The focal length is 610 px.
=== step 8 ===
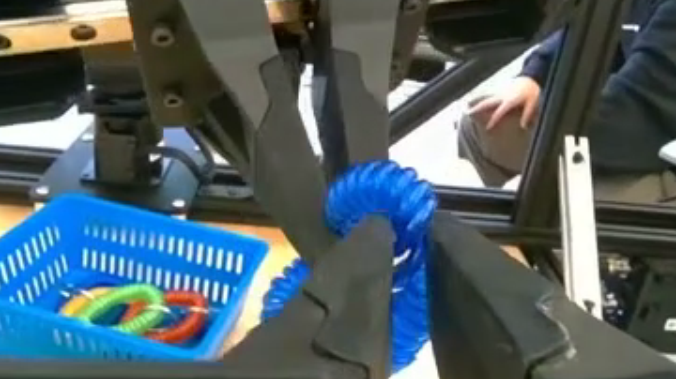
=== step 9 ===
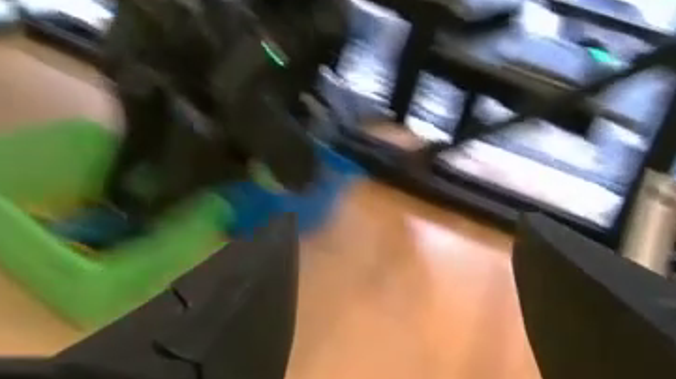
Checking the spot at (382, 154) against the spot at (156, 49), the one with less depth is the spot at (156, 49).
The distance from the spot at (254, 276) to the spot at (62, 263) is 29.3 centimetres.
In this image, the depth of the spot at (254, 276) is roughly 7.9 centimetres.
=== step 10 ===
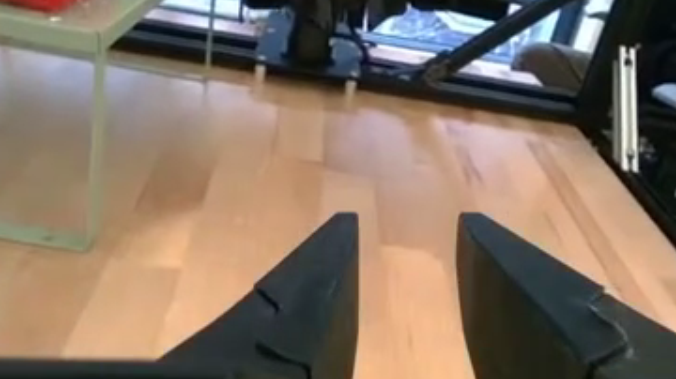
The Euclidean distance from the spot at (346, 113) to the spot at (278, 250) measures 26.8 centimetres.
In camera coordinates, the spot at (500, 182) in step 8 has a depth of 61.7 centimetres.
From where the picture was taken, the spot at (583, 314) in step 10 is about 6.9 centimetres away.
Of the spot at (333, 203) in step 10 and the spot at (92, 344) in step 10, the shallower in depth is the spot at (92, 344) in step 10.
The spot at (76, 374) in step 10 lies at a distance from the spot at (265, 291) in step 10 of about 3.9 centimetres.
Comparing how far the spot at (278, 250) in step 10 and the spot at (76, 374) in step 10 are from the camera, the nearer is the spot at (76, 374) in step 10.
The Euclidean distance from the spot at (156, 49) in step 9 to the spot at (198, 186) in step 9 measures 8.5 centimetres.
